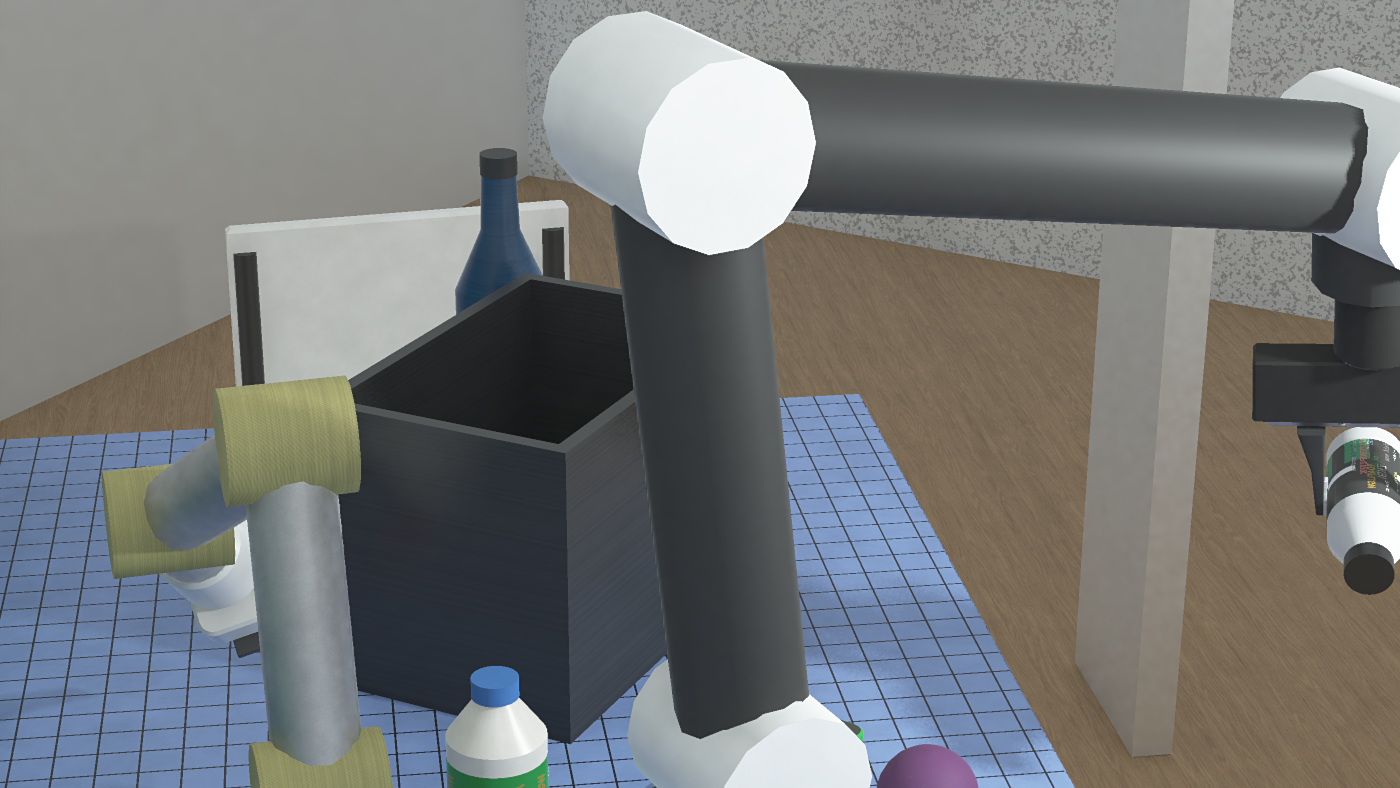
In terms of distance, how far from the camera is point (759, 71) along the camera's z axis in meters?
1.230

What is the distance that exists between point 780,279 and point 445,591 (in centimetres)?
372.3

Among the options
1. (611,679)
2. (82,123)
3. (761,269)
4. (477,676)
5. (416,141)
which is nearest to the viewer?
(761,269)

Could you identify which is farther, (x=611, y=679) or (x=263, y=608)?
(x=611, y=679)

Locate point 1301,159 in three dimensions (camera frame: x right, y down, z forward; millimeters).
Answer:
(331, -129, 1422)

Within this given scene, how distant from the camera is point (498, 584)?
5.805 feet

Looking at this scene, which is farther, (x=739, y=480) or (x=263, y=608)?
(x=263, y=608)

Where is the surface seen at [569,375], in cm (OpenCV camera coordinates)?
(-10.3, -1.5, 203.9)

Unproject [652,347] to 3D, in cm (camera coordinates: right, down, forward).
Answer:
(-2.4, -2.3, 129.9)

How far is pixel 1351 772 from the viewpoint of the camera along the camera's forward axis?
11.792 feet

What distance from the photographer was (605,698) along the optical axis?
72.00 inches

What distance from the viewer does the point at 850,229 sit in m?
5.758

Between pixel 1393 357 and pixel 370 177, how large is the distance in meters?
4.244

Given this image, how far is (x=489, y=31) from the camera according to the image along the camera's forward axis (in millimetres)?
5894

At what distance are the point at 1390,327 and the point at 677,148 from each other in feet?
1.711

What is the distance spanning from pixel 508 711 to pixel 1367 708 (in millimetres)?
2438

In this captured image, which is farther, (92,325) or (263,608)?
(92,325)

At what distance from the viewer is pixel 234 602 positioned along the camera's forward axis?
1.697 meters

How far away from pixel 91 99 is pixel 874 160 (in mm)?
3728

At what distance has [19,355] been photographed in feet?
15.601

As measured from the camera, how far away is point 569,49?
1.294 meters

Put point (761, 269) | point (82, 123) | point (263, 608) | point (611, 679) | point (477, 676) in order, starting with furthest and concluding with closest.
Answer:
point (82, 123), point (611, 679), point (477, 676), point (263, 608), point (761, 269)

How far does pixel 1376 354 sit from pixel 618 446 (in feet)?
1.716
